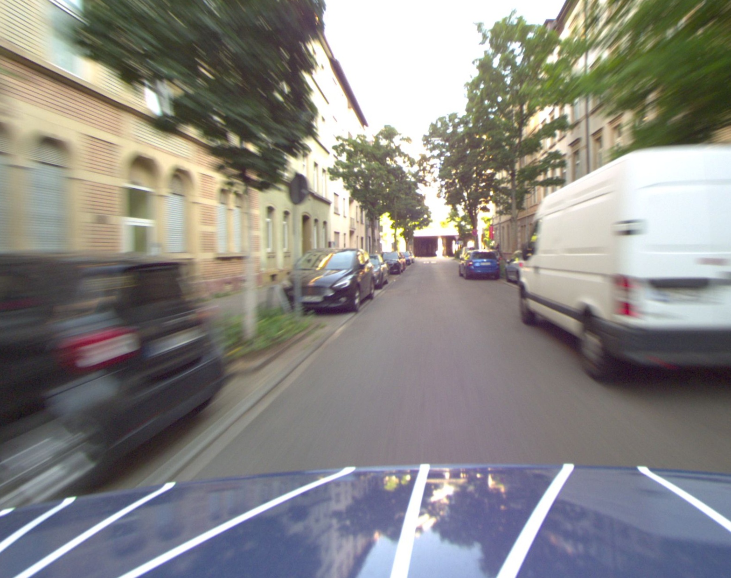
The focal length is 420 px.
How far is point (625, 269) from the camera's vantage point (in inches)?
142

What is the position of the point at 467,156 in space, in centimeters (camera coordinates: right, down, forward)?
(568, -719, 2201)

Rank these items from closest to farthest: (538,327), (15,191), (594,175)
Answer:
(538,327) < (15,191) < (594,175)

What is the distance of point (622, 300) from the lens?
12.3 feet

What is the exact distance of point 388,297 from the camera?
14.9 m

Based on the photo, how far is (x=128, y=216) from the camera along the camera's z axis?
11396 mm

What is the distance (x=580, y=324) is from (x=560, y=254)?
1178 mm

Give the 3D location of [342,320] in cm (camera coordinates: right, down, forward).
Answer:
(-46, 72, 1054)

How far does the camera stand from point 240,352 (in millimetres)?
7072

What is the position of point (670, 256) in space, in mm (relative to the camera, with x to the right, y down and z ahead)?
(2787, -288, 3490)

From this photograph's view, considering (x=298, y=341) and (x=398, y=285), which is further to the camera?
(x=398, y=285)

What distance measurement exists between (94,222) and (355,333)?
221 inches

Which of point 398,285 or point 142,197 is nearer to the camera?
point 142,197

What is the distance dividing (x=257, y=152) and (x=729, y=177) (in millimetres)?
6082

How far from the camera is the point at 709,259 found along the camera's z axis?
3.43 meters

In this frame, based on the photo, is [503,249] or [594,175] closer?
[594,175]

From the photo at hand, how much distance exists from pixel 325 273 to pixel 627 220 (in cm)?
818

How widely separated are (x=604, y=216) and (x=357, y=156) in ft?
63.8

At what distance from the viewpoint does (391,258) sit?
27937mm

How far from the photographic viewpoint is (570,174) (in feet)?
74.4

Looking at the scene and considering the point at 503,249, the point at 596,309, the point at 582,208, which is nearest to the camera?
the point at 596,309

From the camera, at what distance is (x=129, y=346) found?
10.1ft

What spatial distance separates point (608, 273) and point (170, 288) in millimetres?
3939
